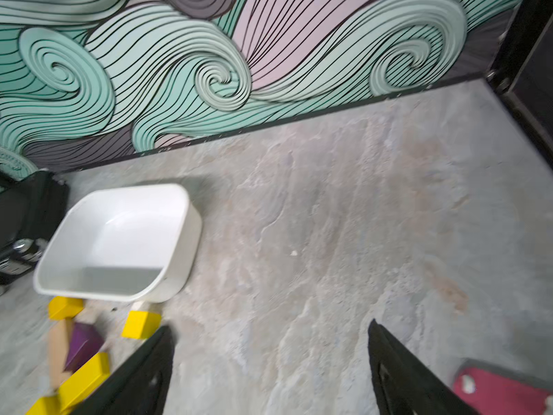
(1) Tell me whether the jaws would still fall short of the yellow block at pixel 142,323 once pushed 7 centimetres along their axis.
Options: Yes | No
Solution: Yes
(2) Looking down the gripper's axis, how far ahead of the tips is the yellow cube at pixel 75,389?
Options: 7.1 centimetres | 10.2 centimetres
Solution: 10.2 centimetres
(3) How deep is the white tub at pixel 119,252 relative to the fingertips, in the gripper's pointing direction?
Options: 25.9 centimetres | 50.4 centimetres
Solution: 25.9 centimetres
(4) Please give the horizontal and the vertical move that line up the jaws with the yellow cube at pixel 75,389.
Options: left 24.0 centimetres, then down 23.8 centimetres | right 24.0 centimetres, then down 23.8 centimetres | right 24.0 centimetres, then up 23.8 centimetres | left 24.0 centimetres, then up 23.8 centimetres
Solution: left 24.0 centimetres, then down 23.8 centimetres
(5) How far left or right should I steer the arm to line up with the yellow block at pixel 142,323?
Options: right 16.0 centimetres | left 16.0 centimetres
Solution: left 16.0 centimetres
